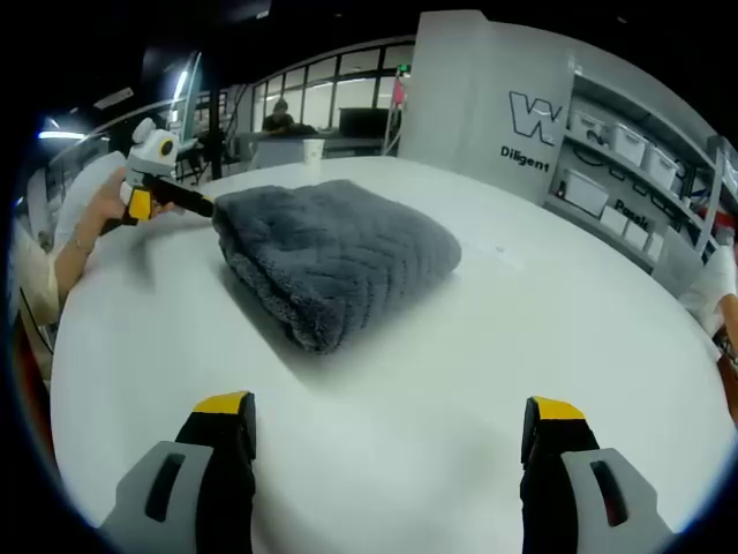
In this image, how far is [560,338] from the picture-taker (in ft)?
0.633

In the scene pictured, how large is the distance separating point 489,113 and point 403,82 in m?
1.021

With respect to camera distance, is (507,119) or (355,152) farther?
(355,152)

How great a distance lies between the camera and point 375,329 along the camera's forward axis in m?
0.183

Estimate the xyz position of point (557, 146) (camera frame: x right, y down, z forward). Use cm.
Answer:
(125.7, -101.6, 118.9)

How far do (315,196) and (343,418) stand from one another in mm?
197

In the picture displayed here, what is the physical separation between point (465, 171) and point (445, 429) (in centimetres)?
269.6

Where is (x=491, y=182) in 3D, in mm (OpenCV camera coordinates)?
(1151, -1099, 2212)

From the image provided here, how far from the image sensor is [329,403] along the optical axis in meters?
0.131

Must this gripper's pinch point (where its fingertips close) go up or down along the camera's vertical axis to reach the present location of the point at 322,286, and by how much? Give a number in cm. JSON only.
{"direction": "up", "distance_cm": 5.6}

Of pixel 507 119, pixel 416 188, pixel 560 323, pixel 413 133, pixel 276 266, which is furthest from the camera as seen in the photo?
pixel 413 133

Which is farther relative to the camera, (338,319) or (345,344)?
(345,344)

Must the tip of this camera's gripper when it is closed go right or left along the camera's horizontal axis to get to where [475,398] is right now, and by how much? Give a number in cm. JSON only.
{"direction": "right", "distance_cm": 5.1}

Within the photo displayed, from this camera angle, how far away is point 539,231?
45.9cm

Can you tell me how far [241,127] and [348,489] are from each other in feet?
23.672

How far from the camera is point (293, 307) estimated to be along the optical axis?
0.130 metres

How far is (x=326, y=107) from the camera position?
3.563 metres

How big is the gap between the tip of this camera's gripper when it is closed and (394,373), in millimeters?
27

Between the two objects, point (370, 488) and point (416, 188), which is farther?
point (416, 188)

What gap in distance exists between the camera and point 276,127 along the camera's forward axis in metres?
2.415

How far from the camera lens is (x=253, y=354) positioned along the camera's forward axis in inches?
5.82

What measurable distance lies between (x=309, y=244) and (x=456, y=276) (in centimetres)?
16.2

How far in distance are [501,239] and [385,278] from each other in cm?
29.7

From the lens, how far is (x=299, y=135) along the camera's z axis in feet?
6.639

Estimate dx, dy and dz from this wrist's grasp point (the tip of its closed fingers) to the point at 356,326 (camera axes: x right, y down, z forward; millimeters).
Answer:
(-26, -33, 15)

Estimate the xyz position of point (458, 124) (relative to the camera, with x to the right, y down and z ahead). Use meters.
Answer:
(0.800, -1.715, 2.054)

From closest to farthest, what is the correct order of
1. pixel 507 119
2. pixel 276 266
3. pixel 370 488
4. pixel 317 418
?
pixel 370 488, pixel 317 418, pixel 276 266, pixel 507 119
